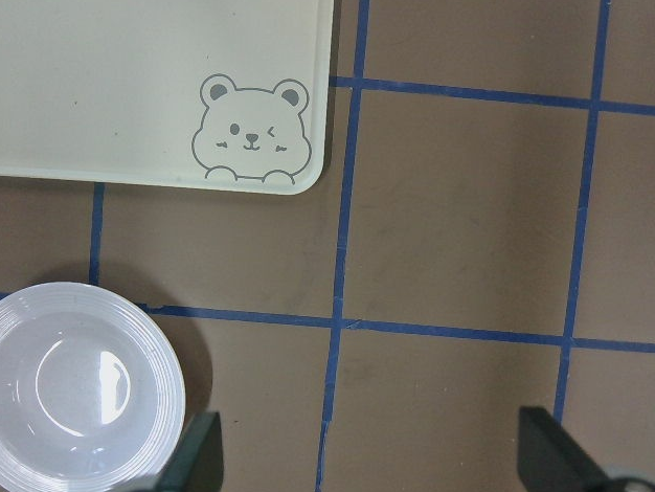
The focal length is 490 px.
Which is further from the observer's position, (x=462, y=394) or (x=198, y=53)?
(x=462, y=394)

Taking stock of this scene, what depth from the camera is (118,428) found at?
49.1 cm

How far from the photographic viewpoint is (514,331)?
1.634 ft

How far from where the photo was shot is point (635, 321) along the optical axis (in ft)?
1.635

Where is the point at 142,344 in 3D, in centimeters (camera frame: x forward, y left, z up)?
(46.4, 17.5, -9.4)

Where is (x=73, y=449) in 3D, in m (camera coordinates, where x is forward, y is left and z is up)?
(0.489, 0.255, -0.205)

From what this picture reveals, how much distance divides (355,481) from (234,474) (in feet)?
0.411

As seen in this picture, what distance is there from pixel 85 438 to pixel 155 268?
0.186 meters

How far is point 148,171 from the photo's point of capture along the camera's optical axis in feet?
1.574

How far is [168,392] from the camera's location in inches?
18.40

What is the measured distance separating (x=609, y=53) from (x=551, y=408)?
36.4 cm

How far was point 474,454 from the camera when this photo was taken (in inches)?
19.98

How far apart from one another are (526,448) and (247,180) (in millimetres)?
388

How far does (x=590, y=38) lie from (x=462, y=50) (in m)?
0.127

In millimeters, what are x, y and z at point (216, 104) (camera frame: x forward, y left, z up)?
(475, 109, 138)

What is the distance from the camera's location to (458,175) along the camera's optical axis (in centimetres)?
48.6

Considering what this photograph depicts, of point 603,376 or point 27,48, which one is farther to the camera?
point 603,376

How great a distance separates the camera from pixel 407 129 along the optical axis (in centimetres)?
48.2

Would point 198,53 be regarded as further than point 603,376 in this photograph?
No

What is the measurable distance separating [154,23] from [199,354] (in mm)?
328

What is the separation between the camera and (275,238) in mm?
488
